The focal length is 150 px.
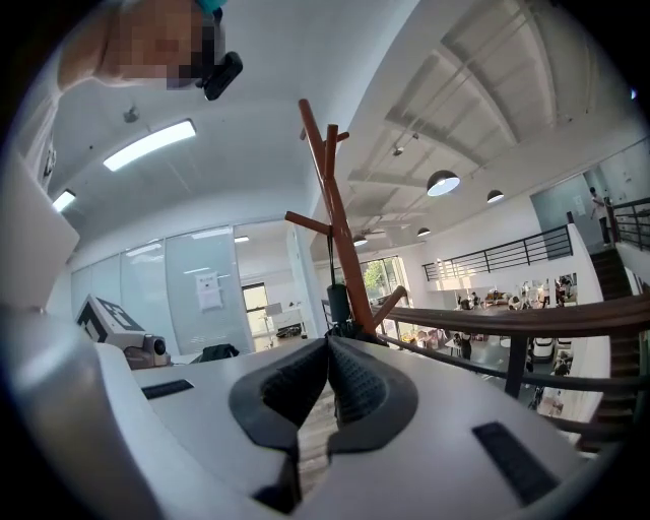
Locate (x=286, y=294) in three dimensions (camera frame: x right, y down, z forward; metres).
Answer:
(-1.017, 0.844, 3.801)

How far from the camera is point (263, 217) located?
2.142 m

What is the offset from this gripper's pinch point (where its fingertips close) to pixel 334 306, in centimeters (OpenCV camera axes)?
(1.9, 1.9, 13.1)

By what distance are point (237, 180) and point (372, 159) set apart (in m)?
2.551

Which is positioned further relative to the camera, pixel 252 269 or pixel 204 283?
pixel 252 269

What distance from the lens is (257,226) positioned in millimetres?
2227

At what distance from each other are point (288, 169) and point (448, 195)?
16.284 feet

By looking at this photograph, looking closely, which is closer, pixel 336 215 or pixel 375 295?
pixel 336 215

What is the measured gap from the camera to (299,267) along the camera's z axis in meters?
2.359

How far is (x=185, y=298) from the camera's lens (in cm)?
168.2

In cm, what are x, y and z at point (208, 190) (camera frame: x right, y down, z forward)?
(-188.7, -113.0, 197.4)

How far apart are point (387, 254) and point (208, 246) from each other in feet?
18.918

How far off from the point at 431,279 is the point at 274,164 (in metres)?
6.697

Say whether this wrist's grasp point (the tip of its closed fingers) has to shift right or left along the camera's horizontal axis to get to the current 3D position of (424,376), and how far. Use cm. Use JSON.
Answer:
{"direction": "right", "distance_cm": 5.0}

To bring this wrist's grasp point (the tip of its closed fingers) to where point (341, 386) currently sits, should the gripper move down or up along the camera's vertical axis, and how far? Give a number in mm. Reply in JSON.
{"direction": "down", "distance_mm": 27}

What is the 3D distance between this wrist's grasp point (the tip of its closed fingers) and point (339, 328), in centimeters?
13.6

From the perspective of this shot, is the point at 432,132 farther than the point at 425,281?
No

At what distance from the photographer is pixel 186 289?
170.9cm

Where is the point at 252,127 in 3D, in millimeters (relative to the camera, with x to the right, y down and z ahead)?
(-1040, -1869, 1620)

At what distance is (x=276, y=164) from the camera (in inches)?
91.83

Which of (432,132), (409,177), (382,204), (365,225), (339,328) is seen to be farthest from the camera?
(365,225)

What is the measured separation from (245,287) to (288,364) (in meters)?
4.294

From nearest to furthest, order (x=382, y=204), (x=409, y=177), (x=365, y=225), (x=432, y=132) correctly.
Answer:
(x=432, y=132)
(x=409, y=177)
(x=382, y=204)
(x=365, y=225)

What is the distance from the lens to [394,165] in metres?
2.960

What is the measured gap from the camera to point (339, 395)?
0.271ft

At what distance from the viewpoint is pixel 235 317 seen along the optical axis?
1867 millimetres

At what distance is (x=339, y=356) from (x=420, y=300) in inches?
279.37
